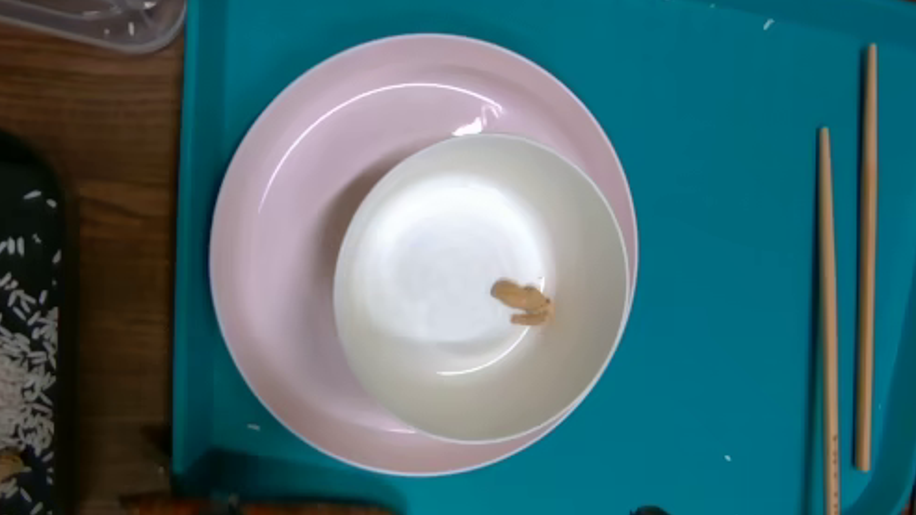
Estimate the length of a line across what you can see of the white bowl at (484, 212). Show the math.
True size ≈ 12.4 cm
Opposite edges: (482, 134), (482, 441)
Size in pixels = 441 − 134 = 307 px
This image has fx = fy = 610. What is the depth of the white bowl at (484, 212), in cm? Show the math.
Distance = focal length × true size ÷ size in pixels = 610 × 12.4 ÷ 307 = 24.6 cm
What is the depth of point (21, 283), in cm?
23.6
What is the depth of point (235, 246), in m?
0.233
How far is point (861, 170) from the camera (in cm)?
33.1
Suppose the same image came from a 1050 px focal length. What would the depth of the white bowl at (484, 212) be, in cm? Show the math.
Distance = focal length × true size ÷ size in pixels = 1050 × 12.4 ÷ 307 = 42.4 cm
